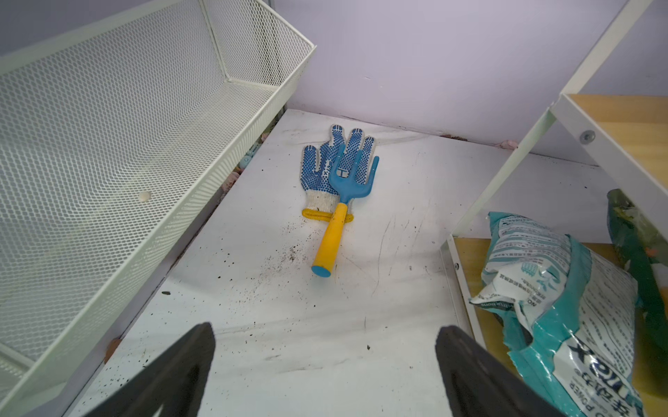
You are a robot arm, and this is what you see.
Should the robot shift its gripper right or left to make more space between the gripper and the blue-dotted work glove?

right

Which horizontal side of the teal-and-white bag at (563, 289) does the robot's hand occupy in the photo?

left

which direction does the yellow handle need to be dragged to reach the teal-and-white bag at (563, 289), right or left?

right

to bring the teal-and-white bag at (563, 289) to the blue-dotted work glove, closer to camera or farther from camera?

farther

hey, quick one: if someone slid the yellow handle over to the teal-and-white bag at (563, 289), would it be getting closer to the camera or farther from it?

closer

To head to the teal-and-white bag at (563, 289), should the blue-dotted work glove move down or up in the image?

down

